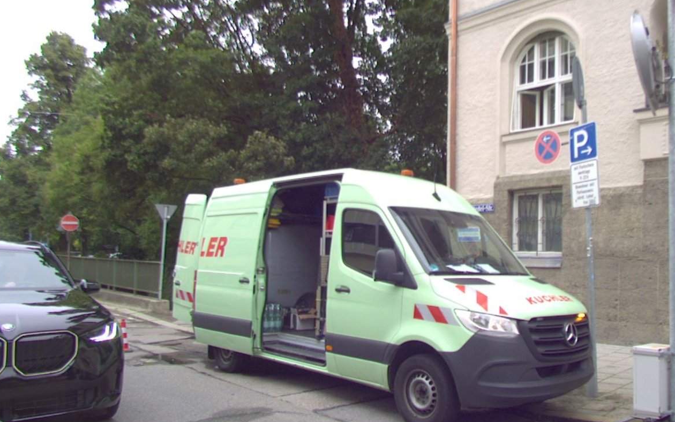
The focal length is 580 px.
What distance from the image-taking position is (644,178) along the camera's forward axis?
9.31 meters

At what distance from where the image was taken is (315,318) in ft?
25.6

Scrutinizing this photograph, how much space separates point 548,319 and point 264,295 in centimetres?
384

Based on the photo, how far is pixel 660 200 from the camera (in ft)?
29.4

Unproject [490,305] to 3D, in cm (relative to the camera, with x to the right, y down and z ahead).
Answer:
(131, 79, 481)

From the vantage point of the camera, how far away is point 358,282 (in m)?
5.86

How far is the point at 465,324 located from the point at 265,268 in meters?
3.36

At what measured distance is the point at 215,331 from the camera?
7.68 metres

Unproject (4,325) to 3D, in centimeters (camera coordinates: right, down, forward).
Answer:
(-257, 87, 473)

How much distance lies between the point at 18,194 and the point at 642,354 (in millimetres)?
56935

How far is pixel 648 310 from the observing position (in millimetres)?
8997

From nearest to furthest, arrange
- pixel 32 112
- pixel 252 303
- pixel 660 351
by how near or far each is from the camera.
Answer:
1. pixel 252 303
2. pixel 660 351
3. pixel 32 112

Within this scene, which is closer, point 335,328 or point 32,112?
point 335,328

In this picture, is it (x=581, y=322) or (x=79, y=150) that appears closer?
(x=581, y=322)

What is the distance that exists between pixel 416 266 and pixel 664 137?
611 cm

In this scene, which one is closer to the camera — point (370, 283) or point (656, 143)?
point (370, 283)

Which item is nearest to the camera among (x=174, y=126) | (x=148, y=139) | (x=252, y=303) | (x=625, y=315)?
(x=252, y=303)

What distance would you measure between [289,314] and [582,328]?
13.6 feet

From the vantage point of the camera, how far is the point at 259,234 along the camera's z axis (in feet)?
24.1

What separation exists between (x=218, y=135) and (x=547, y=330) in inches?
669

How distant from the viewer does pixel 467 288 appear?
4.99 meters

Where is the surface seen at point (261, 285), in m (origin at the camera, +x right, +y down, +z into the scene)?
(-0.95, 0.93, 7.41)

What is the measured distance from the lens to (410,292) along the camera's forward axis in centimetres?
531
